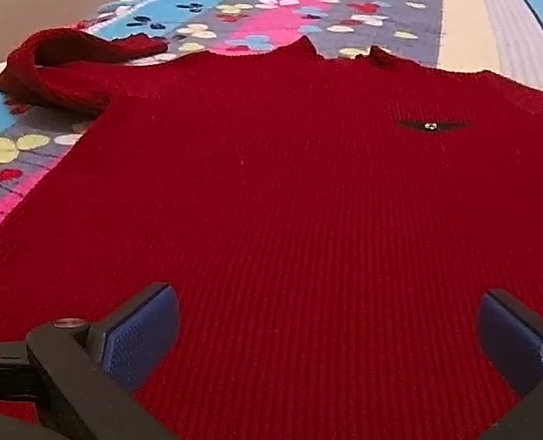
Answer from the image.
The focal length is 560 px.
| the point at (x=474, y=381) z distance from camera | 29.1 cm. |
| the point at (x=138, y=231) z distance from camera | 40.6 cm. |
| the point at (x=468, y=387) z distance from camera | 28.8 cm. |
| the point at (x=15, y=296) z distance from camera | 34.3 cm. |
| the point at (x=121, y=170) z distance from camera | 46.9 cm. |
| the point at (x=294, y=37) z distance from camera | 84.6 cm. |
